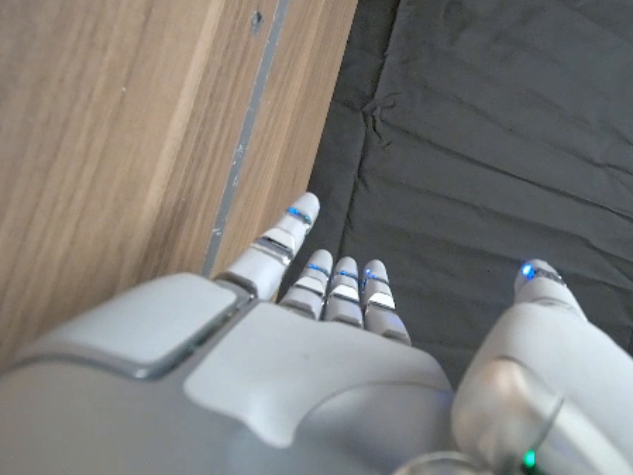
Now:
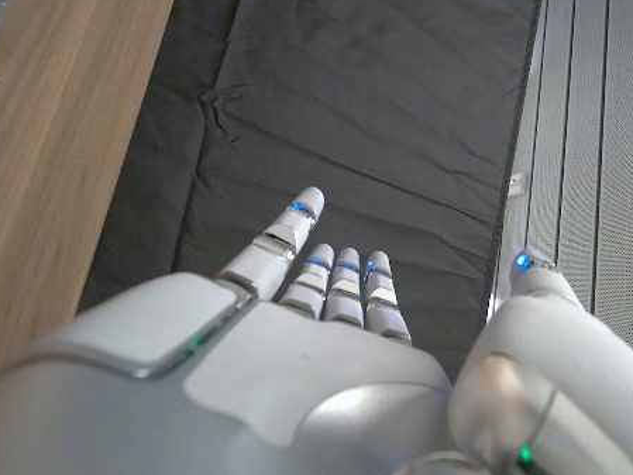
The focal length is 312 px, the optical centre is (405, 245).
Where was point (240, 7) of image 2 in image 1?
[396, 22]
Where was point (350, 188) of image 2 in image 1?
[488, 186]
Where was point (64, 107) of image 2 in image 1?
[291, 123]
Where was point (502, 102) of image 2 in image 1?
out of view
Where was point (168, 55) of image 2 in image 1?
[341, 75]
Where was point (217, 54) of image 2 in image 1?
[377, 68]
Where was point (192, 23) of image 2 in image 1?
[359, 43]
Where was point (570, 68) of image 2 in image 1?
out of view
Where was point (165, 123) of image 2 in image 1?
[337, 133]
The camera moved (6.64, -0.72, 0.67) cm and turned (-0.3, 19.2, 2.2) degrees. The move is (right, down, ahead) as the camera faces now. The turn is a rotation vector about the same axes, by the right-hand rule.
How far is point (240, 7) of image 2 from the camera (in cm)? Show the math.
Same point in image 1: (396, 22)
Lens distortion: small, but non-square pixels can throw off triangulation
Depth by eye ~ 57.9 cm
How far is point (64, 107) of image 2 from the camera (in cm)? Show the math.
Same point in image 1: (291, 123)
Lens distortion: small, but non-square pixels can throw off triangulation
Depth by eye ~ 28.0 cm
